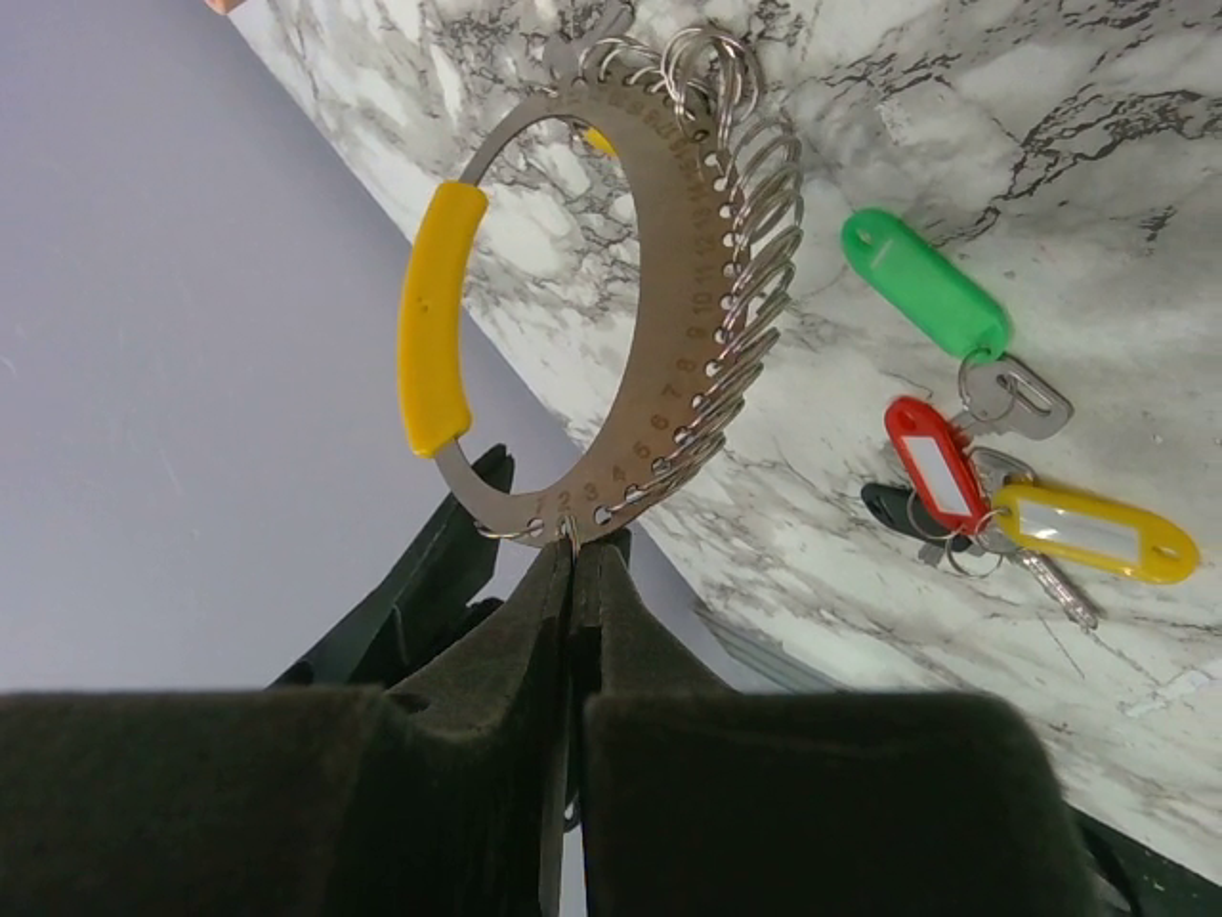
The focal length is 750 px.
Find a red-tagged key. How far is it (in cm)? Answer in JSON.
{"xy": [923, 434], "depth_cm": 21.9}
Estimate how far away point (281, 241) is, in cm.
54.6
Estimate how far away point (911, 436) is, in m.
0.223
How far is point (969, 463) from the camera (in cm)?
21.6
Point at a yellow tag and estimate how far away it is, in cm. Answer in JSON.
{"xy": [1121, 539], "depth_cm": 18.5}
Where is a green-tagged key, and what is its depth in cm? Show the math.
Location: (892, 258)
Edges: (847, 220), (1002, 353)
Span in the image = sqrt((1002 - 847)^2 + (353 - 220)^2) = 204 px
Real span ≈ 4.8 cm
Depth = focal length * real span / span in the image = 750 * 4.8 / 204 = 17.6 cm
